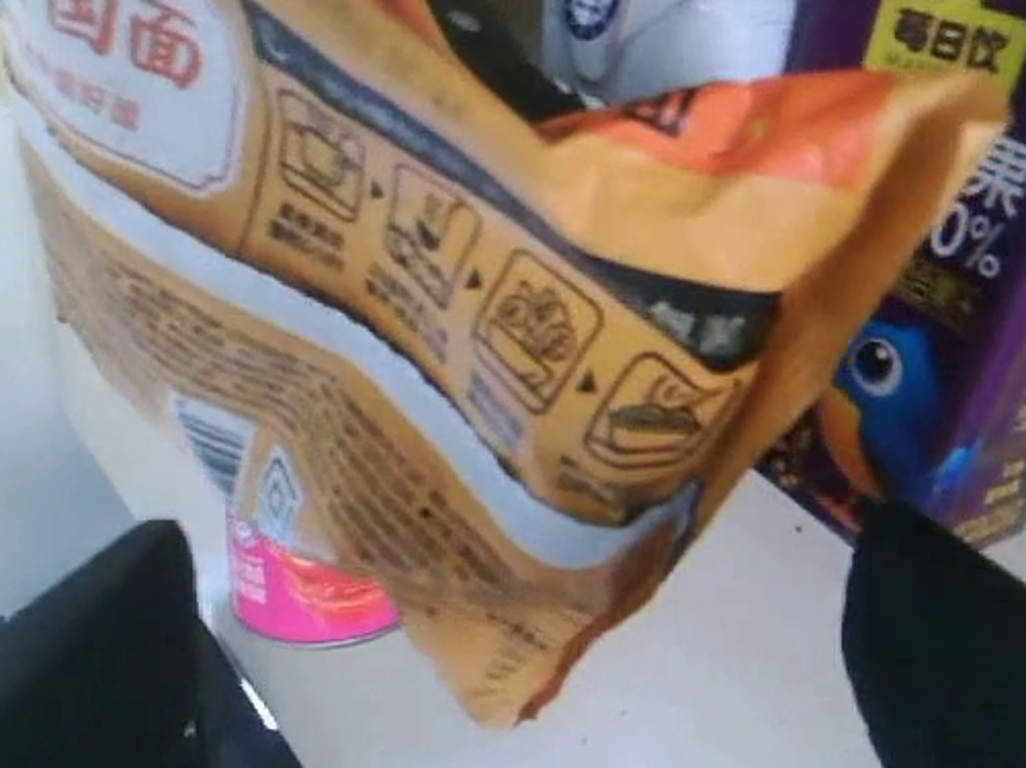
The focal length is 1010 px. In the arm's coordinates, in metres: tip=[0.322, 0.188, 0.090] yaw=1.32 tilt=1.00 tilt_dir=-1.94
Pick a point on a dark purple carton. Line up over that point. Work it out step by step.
Dark purple carton: at (945, 416)
Where the gripper would land: (626, 547)
Error right in the image ≈ 0.012 m
Error up in the image ≈ 0.013 m
Image right, in the arm's axes = (cos(yaw), sin(yaw)) = (cos(1.32), sin(1.32)) = (0.248, 0.969)
Image up, in the arm's axes = (-sin(yaw), cos(yaw)) = (-0.969, 0.248)
Move = error right * image right + error up * image up = 0.012 * (0.248, 0.969) + 0.013 * (-0.969, 0.248) = (-0.010, 0.015) m
New position = tip + move = (0.322, 0.188) + (-0.010, 0.015) = (0.312, 0.203) m
Length of the move = sqrt((-0.010)^2 + 0.015^2) = 0.018 m
Lined up before moving (within 0.02 m)? 0.018 < 0.02, so yes
